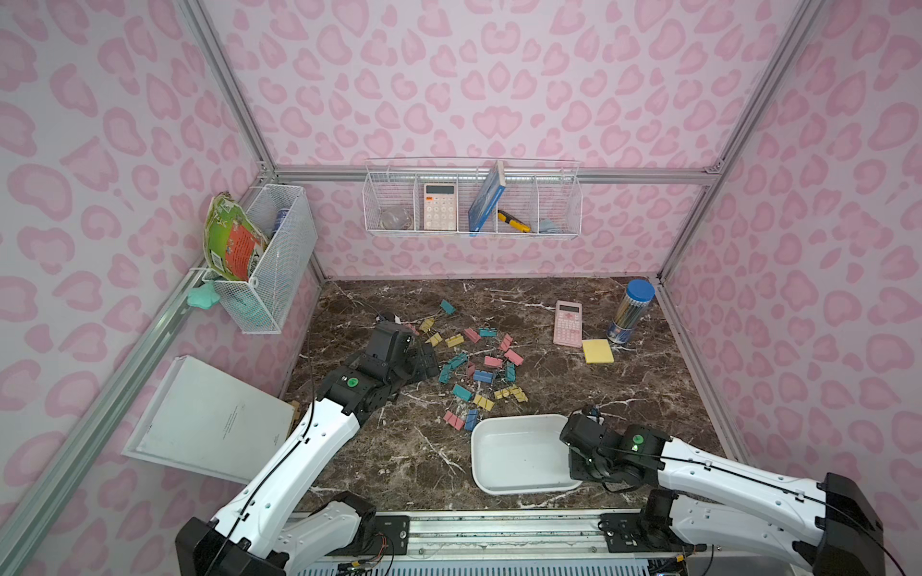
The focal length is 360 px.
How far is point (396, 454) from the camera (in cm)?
86.2
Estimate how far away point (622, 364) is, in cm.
101.0
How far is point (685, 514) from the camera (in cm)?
61.7
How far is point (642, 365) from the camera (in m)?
1.009
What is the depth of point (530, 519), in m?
0.777
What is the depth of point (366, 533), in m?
0.658
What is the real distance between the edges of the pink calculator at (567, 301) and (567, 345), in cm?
16.3
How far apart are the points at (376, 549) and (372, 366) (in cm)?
43.0
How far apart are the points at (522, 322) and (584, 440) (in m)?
0.530
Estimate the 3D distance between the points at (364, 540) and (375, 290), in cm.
74.3
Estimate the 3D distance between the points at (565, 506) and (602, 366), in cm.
38.3
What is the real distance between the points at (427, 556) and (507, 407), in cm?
36.7
